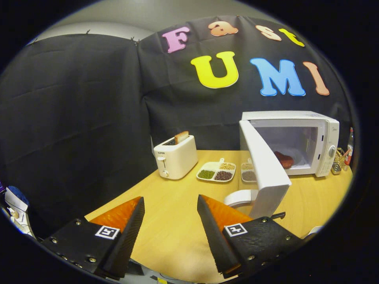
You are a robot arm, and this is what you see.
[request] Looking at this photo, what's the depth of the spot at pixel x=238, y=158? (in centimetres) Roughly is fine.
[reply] I'd say 65 cm.
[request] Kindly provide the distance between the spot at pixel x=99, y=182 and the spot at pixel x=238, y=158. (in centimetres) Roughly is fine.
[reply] Best guess: 82 cm.
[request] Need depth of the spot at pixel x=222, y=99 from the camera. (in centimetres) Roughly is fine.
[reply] Around 76 cm.
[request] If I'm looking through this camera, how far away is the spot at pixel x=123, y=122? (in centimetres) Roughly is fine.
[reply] Somewhere near 76 cm.
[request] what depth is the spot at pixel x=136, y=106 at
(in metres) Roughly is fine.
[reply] I'd say 0.83 m.
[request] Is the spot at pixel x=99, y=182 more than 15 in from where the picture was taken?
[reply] yes
